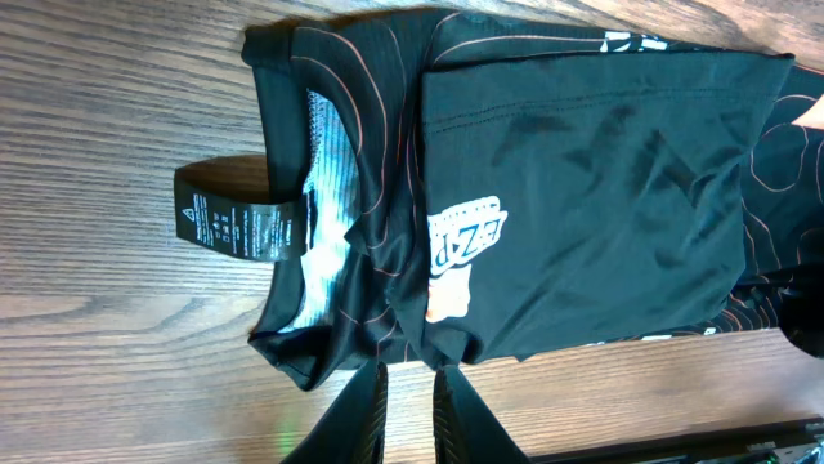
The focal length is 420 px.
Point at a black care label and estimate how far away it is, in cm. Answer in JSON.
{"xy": [259, 232], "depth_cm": 15.8}
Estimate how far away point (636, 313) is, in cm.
25.8
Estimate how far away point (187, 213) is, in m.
0.16
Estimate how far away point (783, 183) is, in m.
0.23
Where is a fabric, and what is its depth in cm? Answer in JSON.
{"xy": [554, 141], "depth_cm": 17.4}
